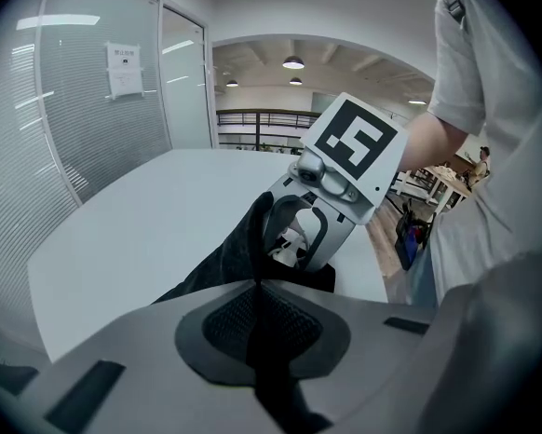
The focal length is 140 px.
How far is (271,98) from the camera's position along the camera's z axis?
3961 mm

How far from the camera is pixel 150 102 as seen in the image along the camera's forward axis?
28.95 inches

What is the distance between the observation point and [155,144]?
0.964 metres

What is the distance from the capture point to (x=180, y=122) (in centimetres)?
119.0

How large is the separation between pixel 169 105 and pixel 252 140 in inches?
60.67

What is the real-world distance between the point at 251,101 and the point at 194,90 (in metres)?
3.753

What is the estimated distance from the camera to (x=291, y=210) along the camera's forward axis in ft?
0.639

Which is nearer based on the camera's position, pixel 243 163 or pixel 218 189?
pixel 218 189

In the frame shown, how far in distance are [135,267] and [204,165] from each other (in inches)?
18.86

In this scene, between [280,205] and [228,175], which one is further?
[228,175]

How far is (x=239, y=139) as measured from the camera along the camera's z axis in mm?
2274

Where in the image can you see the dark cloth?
(232, 253)

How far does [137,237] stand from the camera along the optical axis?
0.768ft

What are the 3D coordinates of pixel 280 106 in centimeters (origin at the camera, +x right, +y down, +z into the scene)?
(41.5, -386.0, 411.8)

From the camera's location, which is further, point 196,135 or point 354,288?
point 196,135

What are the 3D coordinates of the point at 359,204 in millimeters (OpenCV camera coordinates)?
(91, -12, 132)

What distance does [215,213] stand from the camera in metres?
0.317

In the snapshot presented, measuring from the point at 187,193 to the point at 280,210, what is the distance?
0.331 m
